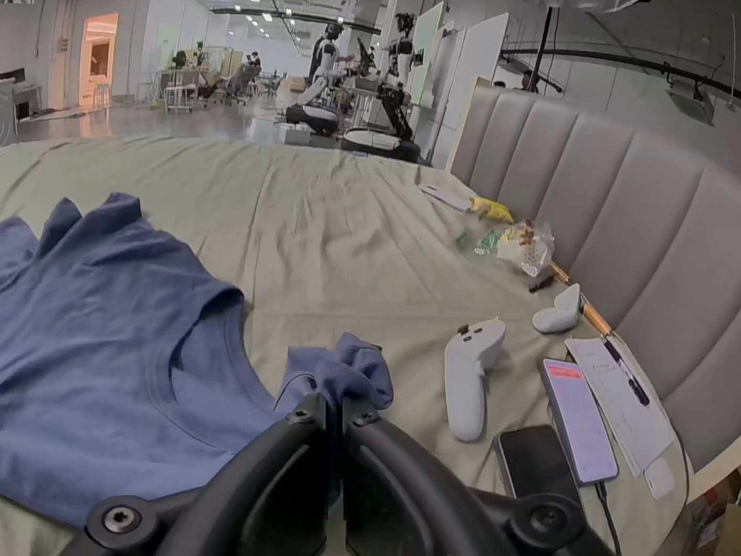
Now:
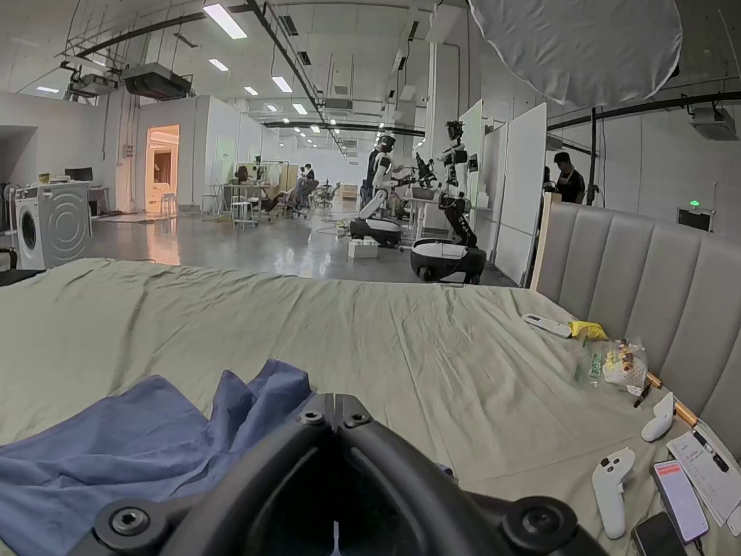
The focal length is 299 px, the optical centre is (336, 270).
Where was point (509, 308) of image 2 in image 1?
[408, 177]
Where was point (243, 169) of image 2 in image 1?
[182, 54]
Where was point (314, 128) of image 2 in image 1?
[266, 16]
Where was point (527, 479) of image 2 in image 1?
[350, 327]
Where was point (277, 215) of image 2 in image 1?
[215, 101]
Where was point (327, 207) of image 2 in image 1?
[271, 97]
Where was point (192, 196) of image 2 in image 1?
[127, 85]
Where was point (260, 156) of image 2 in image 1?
[203, 42]
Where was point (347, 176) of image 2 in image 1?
[296, 68]
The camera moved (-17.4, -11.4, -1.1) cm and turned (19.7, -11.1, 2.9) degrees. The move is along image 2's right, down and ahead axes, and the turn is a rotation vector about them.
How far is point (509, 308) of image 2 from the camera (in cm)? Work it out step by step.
Match in image 1: (408, 177)
Lens distortion: too large to triangulate
Depth by eye: about 81.7 cm
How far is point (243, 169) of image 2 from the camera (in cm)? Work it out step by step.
Match in image 1: (182, 54)
Lens distortion: too large to triangulate
Depth by eye: about 599.9 cm
